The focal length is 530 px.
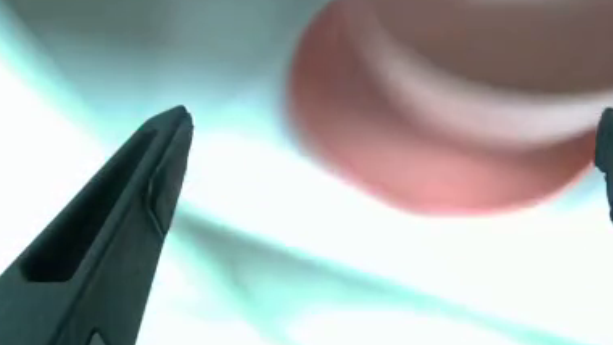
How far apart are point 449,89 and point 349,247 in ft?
0.286

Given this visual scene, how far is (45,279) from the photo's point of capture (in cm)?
8.0

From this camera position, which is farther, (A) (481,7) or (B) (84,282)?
(A) (481,7)

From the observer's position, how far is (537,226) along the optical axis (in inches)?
8.32

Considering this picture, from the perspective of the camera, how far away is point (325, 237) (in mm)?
234

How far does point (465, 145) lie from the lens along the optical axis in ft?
0.704

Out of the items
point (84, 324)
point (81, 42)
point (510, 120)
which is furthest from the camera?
point (81, 42)

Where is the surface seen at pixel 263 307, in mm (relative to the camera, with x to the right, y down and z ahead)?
(-17, 59, 234)

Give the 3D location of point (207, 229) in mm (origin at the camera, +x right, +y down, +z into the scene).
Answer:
(-45, 27, 252)

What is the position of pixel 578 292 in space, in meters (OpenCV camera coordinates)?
(0.108, 0.048, 0.198)

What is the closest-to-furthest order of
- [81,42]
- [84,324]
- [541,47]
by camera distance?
[84,324] → [541,47] → [81,42]

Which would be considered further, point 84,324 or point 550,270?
point 550,270

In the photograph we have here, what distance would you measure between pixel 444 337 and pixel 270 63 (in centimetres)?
16.1

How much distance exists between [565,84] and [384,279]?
11.9 centimetres

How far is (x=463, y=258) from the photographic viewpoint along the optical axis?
21.4cm

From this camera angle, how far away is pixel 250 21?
0.963 ft

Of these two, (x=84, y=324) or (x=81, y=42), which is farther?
(x=81, y=42)

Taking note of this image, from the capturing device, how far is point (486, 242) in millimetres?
214

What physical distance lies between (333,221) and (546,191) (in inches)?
3.62

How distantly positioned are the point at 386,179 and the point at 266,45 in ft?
0.360

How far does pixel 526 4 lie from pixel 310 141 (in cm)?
12.5

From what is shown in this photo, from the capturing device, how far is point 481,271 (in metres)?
0.210

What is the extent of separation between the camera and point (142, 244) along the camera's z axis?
96mm
